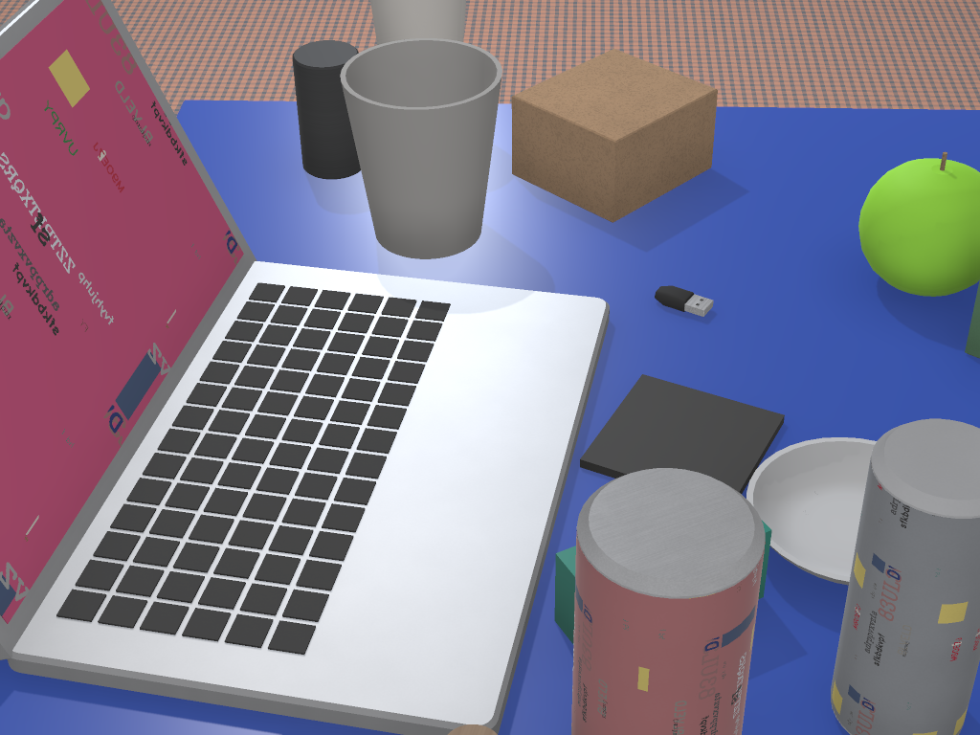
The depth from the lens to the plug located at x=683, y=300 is 855 millimetres.
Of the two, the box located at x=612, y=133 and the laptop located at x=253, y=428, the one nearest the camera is the laptop.
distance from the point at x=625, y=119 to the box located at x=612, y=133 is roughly 20 millimetres
